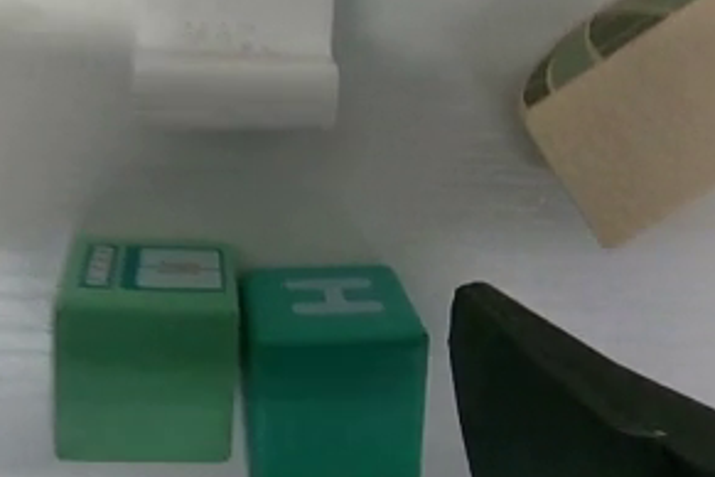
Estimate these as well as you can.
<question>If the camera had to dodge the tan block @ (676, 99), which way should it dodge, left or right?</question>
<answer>left</answer>
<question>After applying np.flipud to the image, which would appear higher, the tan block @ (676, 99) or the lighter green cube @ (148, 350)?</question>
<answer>the lighter green cube</answer>
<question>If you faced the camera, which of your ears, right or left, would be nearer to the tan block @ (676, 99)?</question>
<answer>left</answer>
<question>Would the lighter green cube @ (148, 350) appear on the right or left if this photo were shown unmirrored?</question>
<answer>left</answer>
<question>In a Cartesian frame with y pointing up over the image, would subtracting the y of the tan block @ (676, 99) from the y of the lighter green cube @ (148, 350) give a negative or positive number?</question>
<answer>negative</answer>
